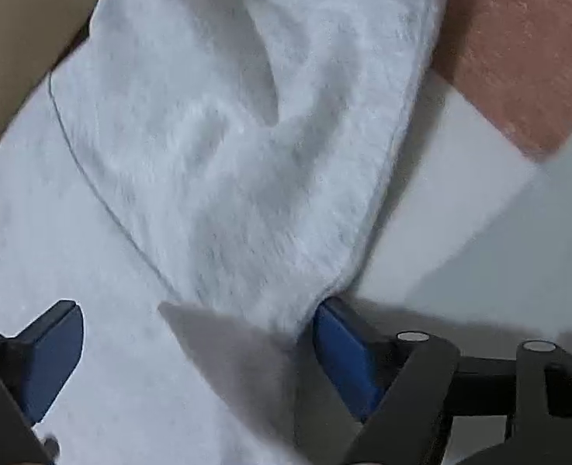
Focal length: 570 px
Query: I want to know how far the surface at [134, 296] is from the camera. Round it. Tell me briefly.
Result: The depth at the surface at [134, 296] is 17 cm.
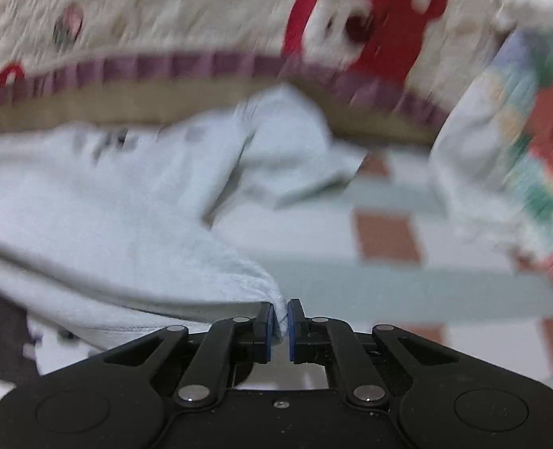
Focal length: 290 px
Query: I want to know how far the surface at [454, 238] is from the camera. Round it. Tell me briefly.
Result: The depth at the surface at [454, 238] is 28 cm.
